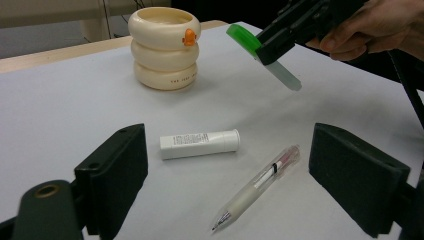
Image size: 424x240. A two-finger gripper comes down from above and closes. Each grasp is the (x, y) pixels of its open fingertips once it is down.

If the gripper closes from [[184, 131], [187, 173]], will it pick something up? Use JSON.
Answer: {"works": true}

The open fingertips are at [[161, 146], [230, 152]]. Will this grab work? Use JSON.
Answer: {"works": false, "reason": "finger_hits_object"}

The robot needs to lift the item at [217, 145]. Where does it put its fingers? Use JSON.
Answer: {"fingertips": [[175, 130], [220, 172]]}

